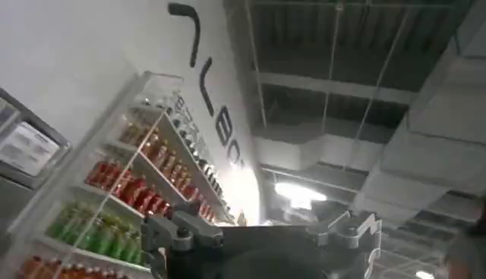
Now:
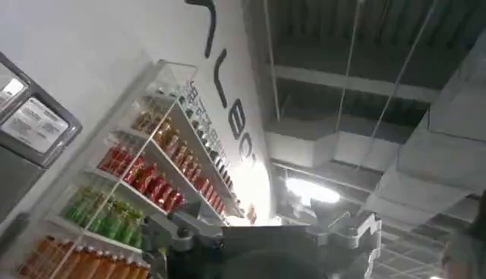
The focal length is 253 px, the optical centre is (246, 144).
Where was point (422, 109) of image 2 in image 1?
[401, 111]
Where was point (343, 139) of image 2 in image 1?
[329, 141]
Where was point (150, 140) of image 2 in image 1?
[138, 152]
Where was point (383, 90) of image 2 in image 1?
[364, 93]
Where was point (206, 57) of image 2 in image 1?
[192, 67]
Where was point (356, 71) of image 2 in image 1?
[338, 76]
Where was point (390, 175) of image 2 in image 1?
[375, 175]
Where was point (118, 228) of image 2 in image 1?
[107, 243]
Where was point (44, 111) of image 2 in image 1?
[35, 134]
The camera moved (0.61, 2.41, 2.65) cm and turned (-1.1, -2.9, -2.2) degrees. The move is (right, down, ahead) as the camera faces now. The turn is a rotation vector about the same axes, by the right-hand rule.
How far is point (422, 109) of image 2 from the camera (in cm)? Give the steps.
In image 1: (401, 111)
Lens distortion: small
Without the rotation = (401, 111) rotated by (1.1, 2.9, 2.2) degrees = (421, 111)
Parallax in y = 111 − 109 = 2 px, too small to triangulate
Estimated depth ≈ 395.6 cm
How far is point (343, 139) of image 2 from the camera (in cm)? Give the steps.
In image 1: (329, 141)
Lens distortion: small
Without the rotation = (329, 141) rotated by (1.1, 2.9, 2.2) degrees = (344, 140)
Parallax in x = 344 − 343 = 1 px, too small to triangulate
Estimated depth ≈ 491.1 cm
